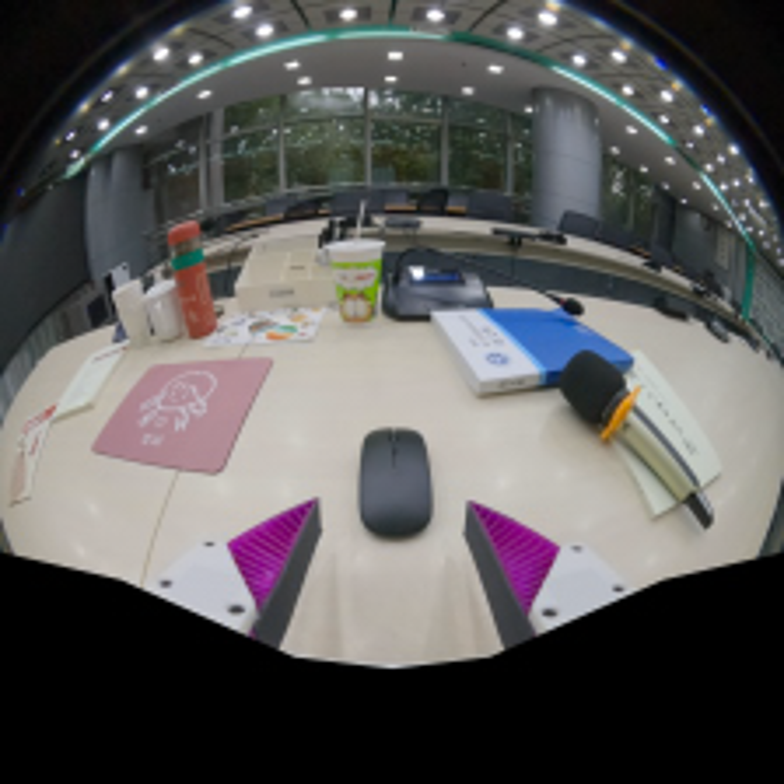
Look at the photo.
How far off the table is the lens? 221 millimetres
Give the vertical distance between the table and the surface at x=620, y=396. 59 millimetres
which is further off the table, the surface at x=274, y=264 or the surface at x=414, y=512 The surface at x=274, y=264
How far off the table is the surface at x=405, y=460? 22 millimetres
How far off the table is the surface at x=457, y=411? 0 millimetres
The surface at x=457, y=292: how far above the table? 34 millimetres
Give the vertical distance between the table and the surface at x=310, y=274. 57 millimetres
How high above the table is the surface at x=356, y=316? 19 millimetres
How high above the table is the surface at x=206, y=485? 0 millimetres
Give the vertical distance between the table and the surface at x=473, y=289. 37 millimetres
